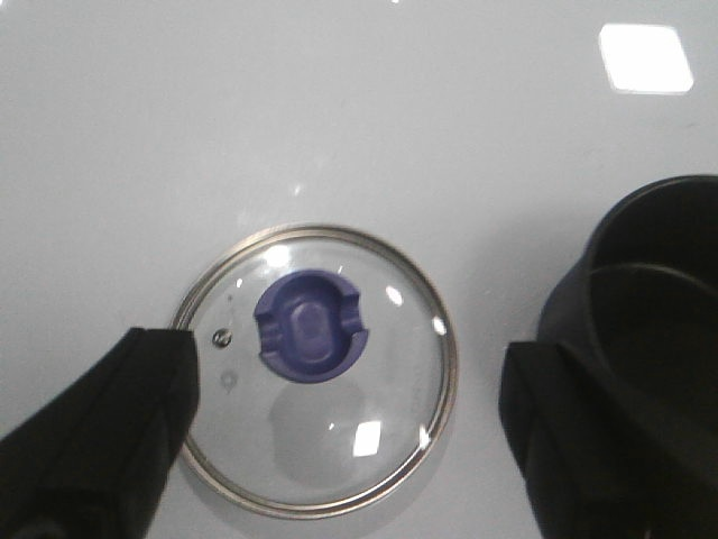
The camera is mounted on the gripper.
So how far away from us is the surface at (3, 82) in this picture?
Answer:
Approx. 41.1 cm.
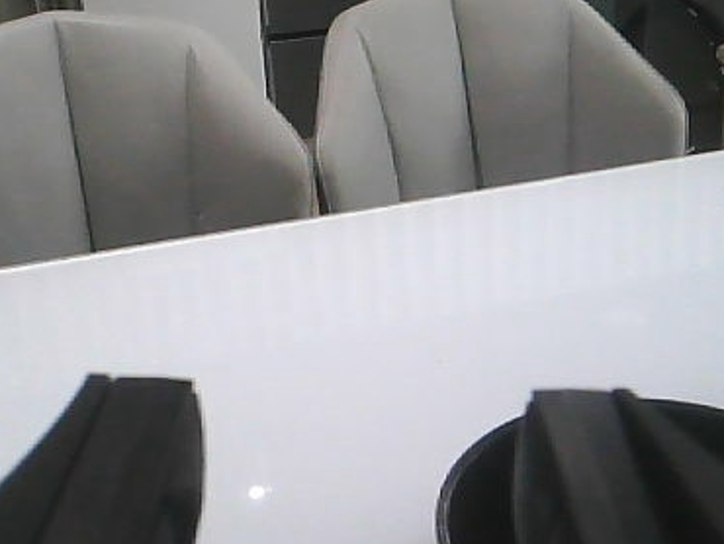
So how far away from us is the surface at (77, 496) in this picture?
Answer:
Approx. 8.7 cm.
